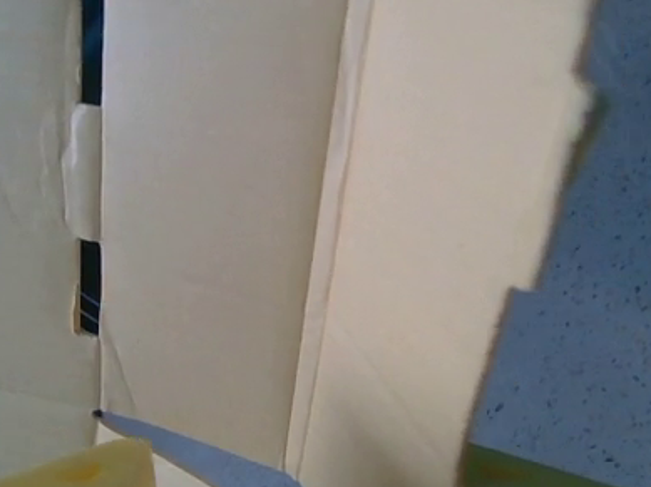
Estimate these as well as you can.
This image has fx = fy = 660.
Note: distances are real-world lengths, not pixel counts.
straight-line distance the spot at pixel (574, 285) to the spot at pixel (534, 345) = 4cm
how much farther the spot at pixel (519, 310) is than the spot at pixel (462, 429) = 29cm
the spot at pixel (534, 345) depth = 34cm
